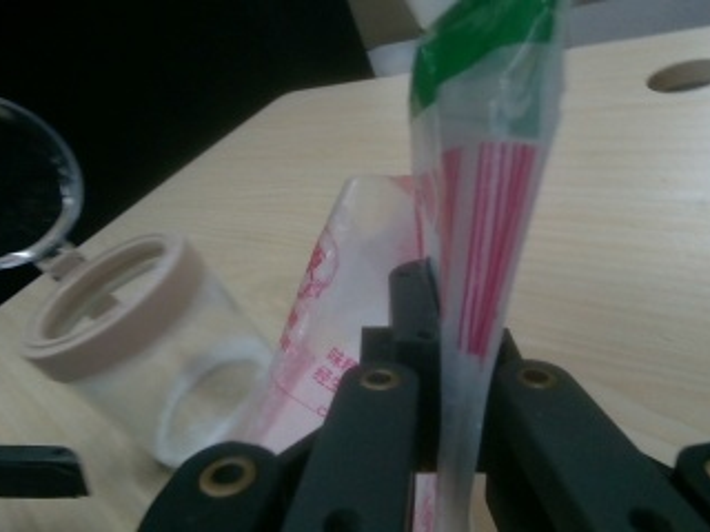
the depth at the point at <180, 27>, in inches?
44.8 inches.
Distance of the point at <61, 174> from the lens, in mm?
239 millimetres.
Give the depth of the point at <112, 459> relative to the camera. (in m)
0.266 metres.
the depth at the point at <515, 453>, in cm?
6.2 centimetres.
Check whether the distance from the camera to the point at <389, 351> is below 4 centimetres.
Nope.
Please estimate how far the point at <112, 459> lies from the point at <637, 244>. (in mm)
295 millimetres.
